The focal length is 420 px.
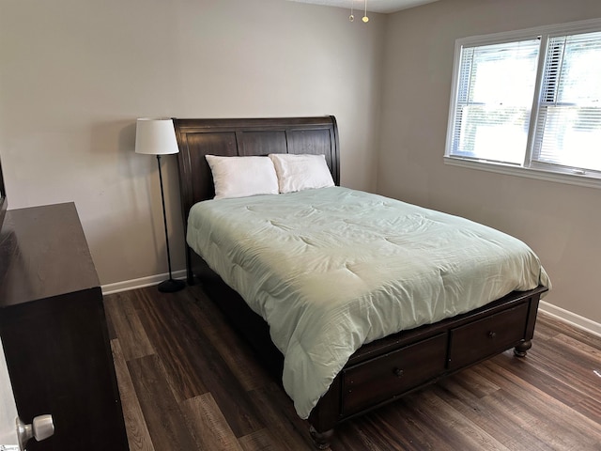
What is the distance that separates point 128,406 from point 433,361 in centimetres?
165

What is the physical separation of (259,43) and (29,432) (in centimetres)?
363

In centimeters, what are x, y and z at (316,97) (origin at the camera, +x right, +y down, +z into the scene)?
(17, -129, 421)

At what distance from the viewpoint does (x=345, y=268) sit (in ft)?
6.88

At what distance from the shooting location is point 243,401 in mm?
2279

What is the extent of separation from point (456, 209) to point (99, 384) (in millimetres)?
3367

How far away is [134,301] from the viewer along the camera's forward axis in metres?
3.42

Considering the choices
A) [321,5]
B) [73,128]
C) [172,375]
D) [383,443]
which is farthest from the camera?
[321,5]

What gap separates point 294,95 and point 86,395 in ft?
10.7

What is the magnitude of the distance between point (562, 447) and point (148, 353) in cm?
235

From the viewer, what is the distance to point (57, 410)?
4.75 feet

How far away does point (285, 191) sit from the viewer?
377cm

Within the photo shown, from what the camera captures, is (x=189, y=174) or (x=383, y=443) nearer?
(x=383, y=443)

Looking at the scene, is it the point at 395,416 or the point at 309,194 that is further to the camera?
the point at 309,194

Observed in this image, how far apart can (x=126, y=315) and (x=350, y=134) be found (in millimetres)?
2862

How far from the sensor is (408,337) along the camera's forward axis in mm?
2049

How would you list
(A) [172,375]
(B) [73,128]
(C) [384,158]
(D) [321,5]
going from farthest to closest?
(C) [384,158]
(D) [321,5]
(B) [73,128]
(A) [172,375]

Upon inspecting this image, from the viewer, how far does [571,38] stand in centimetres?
290

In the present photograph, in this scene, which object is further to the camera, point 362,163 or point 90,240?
point 362,163

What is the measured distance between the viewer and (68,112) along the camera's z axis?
10.3ft

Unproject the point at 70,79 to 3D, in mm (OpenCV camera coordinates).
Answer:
(-1713, -1090, 3109)

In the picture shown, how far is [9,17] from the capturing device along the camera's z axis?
284cm

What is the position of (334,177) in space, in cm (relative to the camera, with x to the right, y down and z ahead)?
(36, -51, 436)
